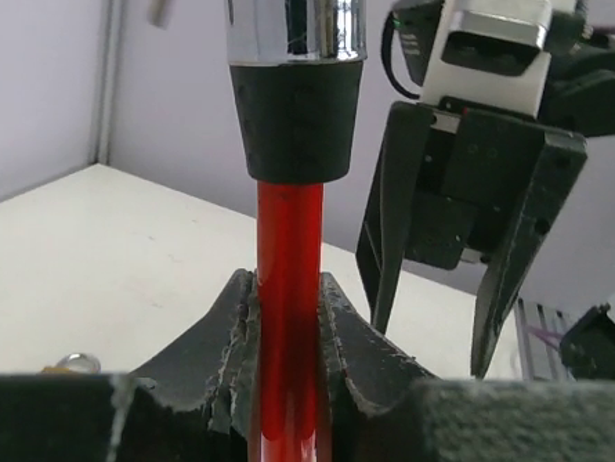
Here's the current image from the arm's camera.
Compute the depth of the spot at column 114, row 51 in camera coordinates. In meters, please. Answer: About 0.861m
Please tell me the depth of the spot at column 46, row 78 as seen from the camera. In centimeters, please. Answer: About 76.1cm
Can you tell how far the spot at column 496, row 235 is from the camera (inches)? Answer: About 12.1in
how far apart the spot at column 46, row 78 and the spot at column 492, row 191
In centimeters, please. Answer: About 69.7cm
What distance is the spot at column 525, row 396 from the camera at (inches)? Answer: About 1.4in
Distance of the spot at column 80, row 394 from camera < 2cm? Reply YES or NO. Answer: NO
